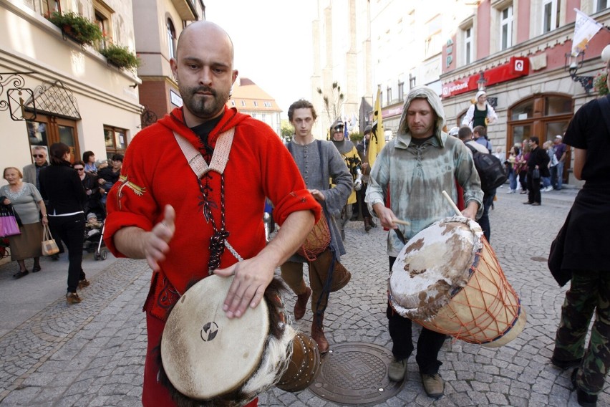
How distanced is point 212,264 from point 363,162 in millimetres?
7795

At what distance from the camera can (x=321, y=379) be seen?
276 cm

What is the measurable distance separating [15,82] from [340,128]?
5593 mm

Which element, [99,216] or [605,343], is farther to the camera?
[99,216]

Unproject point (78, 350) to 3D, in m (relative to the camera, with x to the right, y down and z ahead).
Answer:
(-2.07, 1.34, 3.34)

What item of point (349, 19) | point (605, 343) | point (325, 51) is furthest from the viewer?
point (325, 51)

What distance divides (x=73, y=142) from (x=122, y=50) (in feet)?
10.1

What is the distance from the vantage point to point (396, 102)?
28953 millimetres

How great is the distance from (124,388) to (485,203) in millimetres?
4559

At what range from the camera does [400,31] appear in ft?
90.0

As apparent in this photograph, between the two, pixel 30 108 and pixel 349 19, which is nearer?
pixel 30 108

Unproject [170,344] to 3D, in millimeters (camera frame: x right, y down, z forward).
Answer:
(-511, 533, 1381)

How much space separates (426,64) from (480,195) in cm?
2337

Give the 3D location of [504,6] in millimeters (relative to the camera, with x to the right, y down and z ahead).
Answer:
(9021, -8924, 16500)

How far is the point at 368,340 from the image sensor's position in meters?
3.26

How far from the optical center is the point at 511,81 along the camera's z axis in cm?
1577

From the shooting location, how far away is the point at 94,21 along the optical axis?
926 centimetres

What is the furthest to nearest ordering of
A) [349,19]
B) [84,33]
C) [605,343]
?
[349,19] → [84,33] → [605,343]

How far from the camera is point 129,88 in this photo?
11609 mm

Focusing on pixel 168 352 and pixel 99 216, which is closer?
pixel 168 352

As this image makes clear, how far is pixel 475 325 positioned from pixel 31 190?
20.8 feet

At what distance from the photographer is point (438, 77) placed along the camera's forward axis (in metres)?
21.9

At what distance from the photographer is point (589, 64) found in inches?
487
